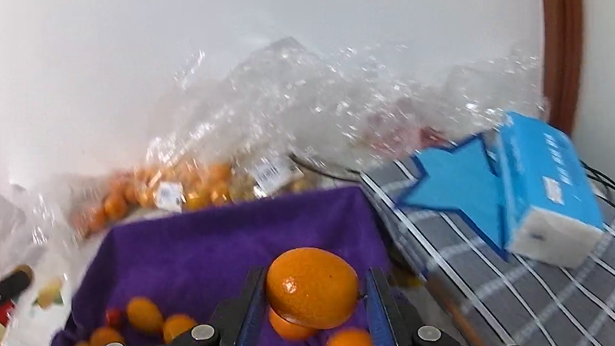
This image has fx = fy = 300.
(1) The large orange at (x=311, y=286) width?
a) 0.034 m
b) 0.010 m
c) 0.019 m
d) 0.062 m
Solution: a
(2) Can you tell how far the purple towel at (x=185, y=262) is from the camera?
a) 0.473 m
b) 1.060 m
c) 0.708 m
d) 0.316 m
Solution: d
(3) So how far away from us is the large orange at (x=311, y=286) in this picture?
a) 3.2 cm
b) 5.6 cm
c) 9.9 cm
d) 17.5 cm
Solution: c
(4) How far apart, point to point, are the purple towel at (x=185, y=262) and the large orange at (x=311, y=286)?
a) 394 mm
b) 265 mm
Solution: b
